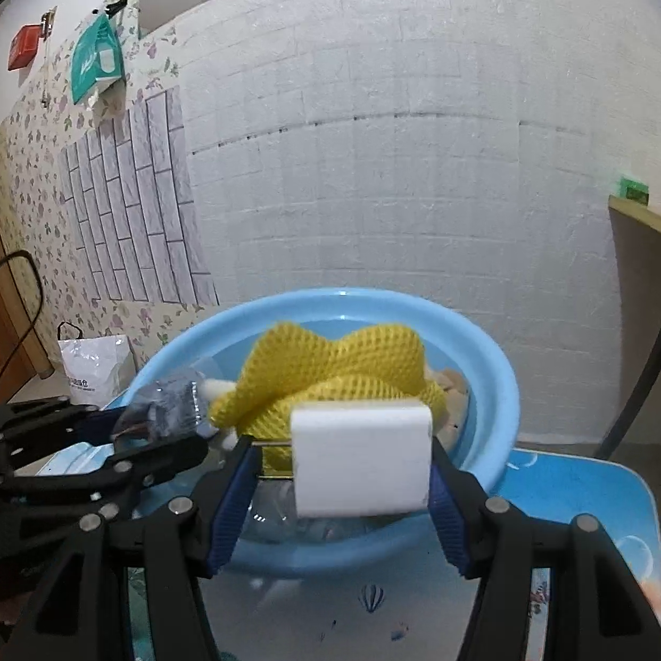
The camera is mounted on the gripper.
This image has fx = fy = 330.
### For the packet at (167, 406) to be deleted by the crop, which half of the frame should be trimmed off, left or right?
left

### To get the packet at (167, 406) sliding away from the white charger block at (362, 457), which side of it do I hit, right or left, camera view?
right

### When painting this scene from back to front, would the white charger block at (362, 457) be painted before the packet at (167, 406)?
no

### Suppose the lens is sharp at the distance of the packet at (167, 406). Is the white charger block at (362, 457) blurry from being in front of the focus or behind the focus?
in front of the focus

